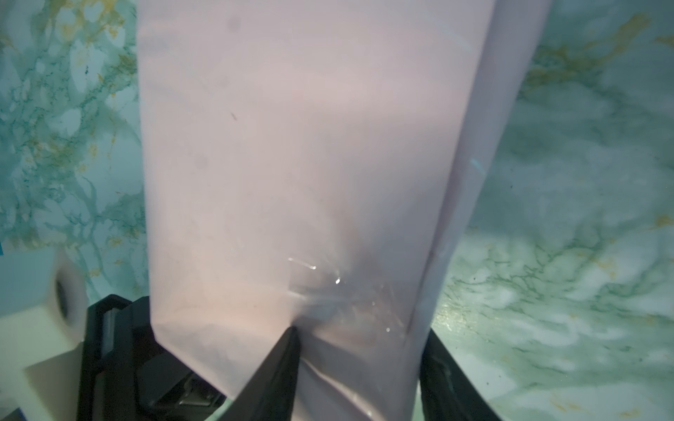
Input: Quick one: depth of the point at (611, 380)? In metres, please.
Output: about 0.122 metres
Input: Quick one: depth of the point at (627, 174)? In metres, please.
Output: about 0.107 metres
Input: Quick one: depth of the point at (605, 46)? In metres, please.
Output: about 0.103 metres
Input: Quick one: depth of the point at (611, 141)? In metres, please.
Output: about 0.107 metres
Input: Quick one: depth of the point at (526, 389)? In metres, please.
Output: about 0.137 metres
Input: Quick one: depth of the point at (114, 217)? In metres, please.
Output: about 0.250 metres
